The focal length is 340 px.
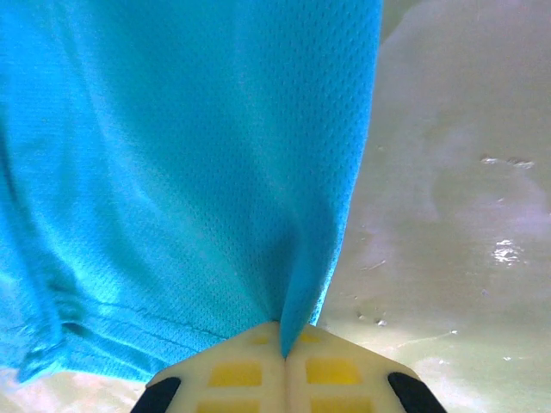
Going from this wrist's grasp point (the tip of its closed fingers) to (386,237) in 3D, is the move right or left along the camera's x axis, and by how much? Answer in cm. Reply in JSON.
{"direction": "right", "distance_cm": 2.8}

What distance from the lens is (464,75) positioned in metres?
0.073

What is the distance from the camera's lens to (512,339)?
9.0 cm

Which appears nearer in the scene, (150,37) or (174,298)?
(150,37)

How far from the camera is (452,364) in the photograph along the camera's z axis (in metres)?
0.097

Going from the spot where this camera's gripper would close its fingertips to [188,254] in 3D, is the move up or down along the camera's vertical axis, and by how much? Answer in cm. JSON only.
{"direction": "up", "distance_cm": 2.2}

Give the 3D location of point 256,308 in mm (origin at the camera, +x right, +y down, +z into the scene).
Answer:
(-6, 31, 101)

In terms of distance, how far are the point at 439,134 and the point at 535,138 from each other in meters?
0.020

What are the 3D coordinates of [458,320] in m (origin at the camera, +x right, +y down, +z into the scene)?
(0.050, 0.032, 0.092)

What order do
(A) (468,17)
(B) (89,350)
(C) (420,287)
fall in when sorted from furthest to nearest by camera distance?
(B) (89,350)
(C) (420,287)
(A) (468,17)

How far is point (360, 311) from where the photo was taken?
10.0cm

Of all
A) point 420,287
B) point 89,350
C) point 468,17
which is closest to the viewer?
point 468,17

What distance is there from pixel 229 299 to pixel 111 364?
6.4 centimetres

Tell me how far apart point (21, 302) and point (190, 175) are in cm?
9.1

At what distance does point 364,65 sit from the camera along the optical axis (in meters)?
0.077

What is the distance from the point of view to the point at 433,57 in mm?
74

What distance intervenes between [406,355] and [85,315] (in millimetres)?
113

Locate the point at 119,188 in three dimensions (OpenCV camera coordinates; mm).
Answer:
(-49, -6, 104)

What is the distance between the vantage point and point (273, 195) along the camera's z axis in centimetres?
9.1

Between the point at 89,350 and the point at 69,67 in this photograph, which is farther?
the point at 89,350

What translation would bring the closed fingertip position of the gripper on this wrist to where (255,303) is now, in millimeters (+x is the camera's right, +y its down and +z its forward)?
(-9, -8, 8)

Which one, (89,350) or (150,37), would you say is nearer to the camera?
(150,37)

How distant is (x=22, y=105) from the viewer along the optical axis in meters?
0.103

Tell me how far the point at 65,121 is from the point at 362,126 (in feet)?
0.292

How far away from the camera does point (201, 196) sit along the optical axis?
9.5 centimetres

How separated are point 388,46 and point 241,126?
0.040 meters

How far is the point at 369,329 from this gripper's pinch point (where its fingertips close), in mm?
27
